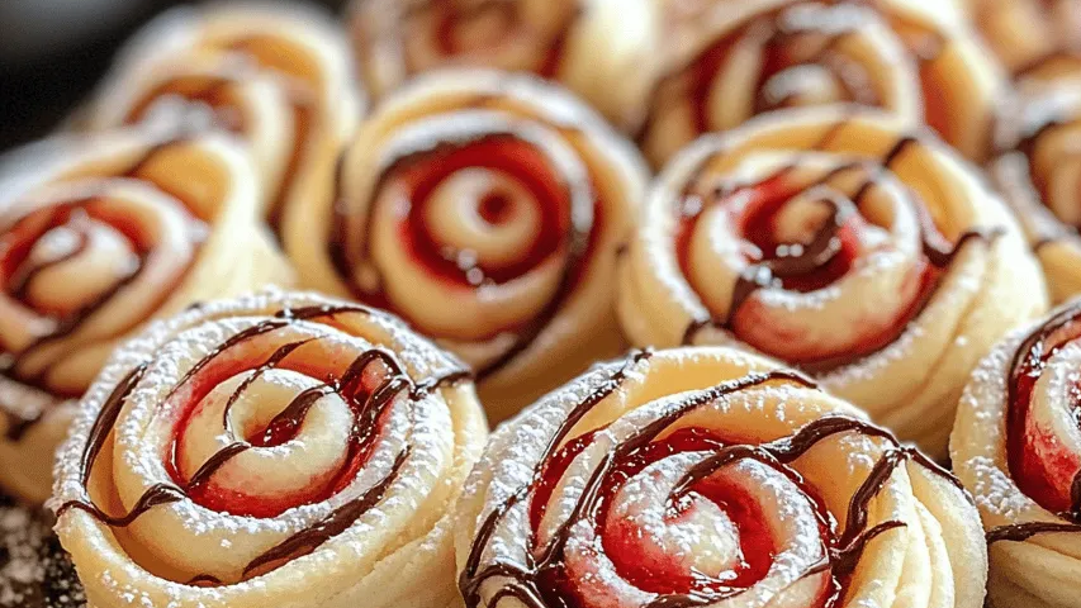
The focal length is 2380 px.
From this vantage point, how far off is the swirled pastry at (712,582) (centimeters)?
I'd say 28.8 centimeters.
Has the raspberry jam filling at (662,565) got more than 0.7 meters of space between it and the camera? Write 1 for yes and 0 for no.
0
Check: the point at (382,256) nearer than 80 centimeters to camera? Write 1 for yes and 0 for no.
1
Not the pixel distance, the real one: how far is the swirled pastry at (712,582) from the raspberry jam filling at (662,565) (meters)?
~0.006 meters
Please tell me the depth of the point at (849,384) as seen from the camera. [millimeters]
I'd say 325 millimeters.
